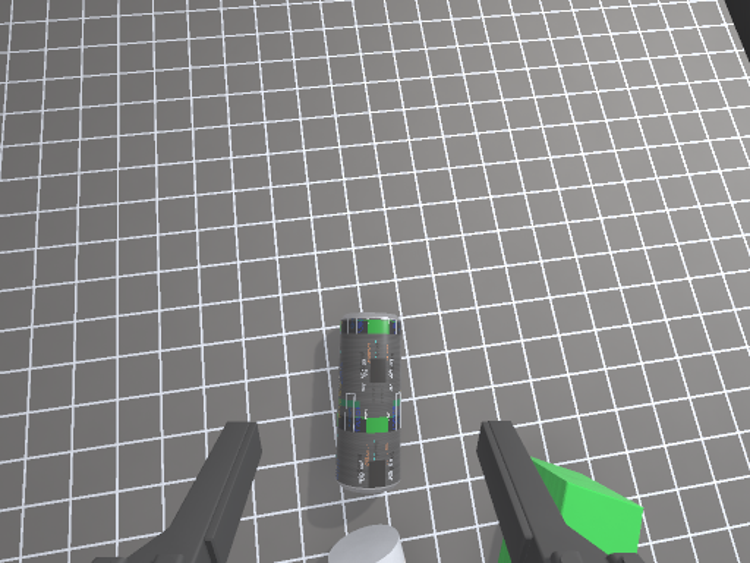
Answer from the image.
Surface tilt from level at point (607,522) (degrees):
0 deg
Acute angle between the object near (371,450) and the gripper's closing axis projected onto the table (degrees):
89 deg
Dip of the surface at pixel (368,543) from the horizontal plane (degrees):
90 deg
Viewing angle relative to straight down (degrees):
12 deg
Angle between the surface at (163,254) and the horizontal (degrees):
0 deg
